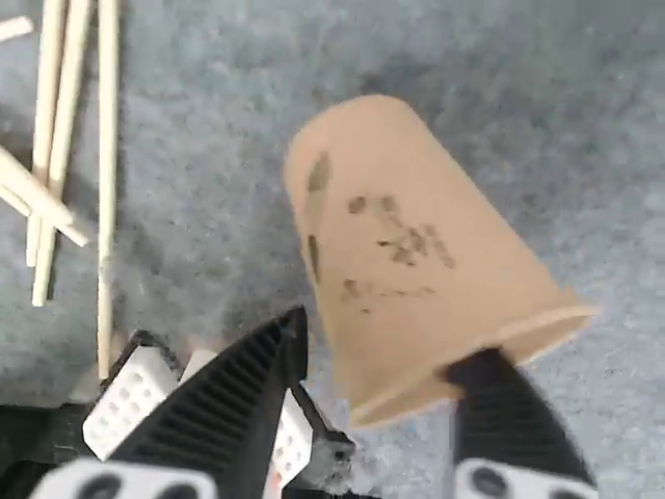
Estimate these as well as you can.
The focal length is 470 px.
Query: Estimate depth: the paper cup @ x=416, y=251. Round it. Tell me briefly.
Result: The paper cup @ x=416, y=251 sits 0.11 m from the camera.
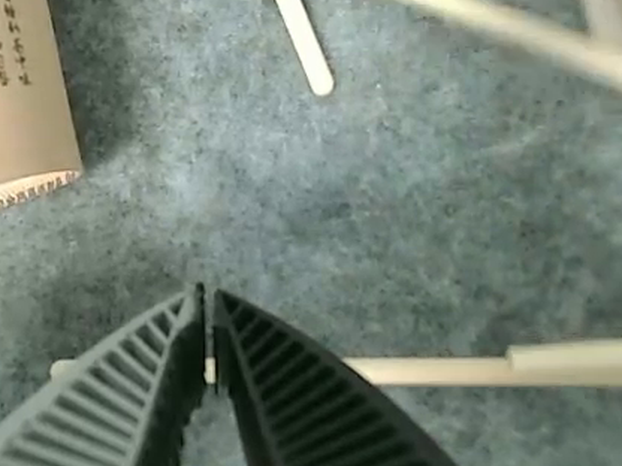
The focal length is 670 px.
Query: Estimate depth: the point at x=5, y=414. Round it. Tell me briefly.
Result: The point at x=5, y=414 sits 0.16 m from the camera.
